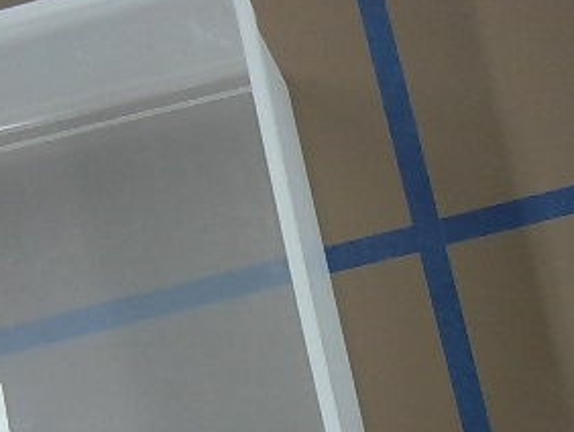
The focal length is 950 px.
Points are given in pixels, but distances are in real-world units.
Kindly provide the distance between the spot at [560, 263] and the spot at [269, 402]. Approximately 4.9 inches.
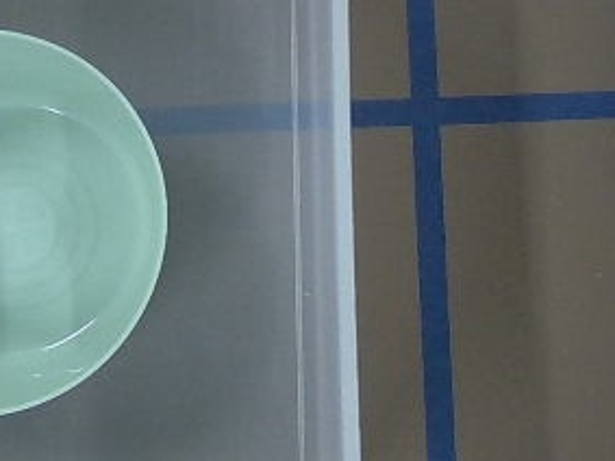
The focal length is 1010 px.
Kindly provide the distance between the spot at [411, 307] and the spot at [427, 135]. Approximately 2.4 inches.
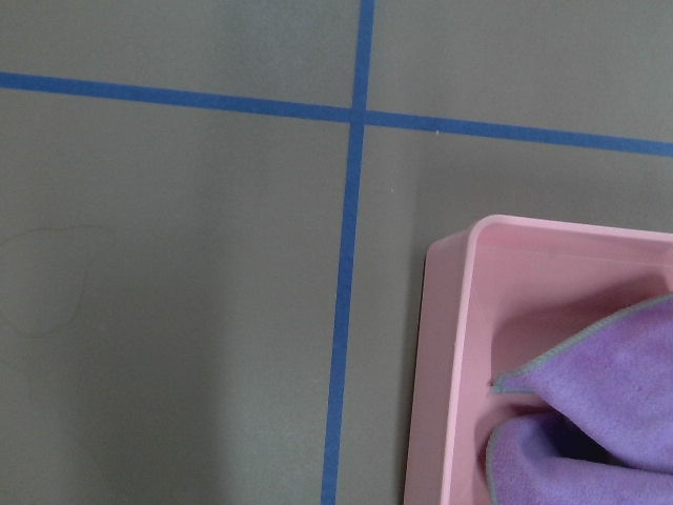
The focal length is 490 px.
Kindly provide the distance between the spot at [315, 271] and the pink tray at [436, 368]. Approximately 4.2 inches.
